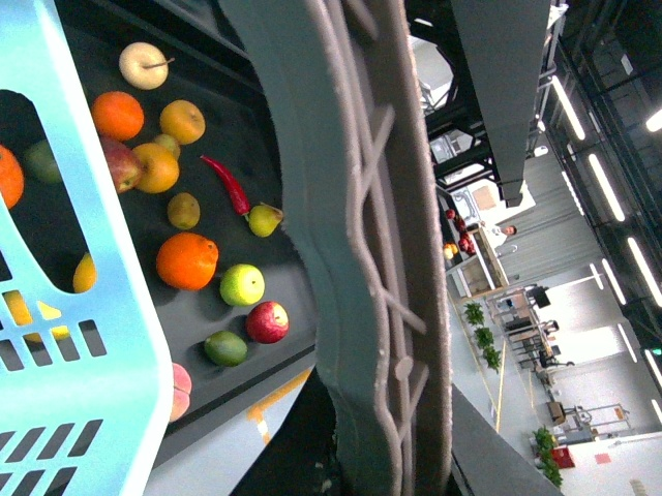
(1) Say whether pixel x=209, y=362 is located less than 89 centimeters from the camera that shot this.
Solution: yep
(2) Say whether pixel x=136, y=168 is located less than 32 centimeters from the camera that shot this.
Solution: nope
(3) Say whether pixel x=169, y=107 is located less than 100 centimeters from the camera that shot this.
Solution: yep
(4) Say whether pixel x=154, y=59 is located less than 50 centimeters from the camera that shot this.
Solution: nope
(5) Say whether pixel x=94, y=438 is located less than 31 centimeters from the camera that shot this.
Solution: yep
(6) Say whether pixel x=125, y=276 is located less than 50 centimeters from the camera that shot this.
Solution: yep
